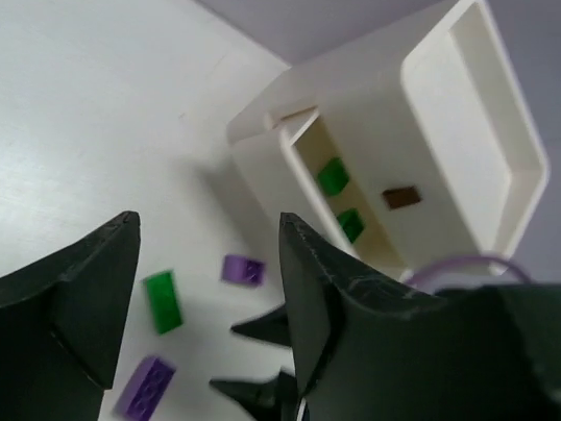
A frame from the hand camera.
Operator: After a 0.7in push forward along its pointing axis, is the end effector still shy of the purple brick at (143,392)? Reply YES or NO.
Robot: NO.
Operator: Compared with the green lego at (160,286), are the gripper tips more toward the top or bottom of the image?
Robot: Top.
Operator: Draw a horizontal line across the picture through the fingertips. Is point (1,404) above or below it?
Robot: Below.
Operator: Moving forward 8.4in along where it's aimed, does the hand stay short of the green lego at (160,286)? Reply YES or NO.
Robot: NO.
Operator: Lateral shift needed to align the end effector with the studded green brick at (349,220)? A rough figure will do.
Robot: 7in to the right.
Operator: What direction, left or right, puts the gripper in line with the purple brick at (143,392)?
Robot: Left.
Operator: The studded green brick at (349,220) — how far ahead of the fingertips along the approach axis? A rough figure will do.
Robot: Approx. 8in.
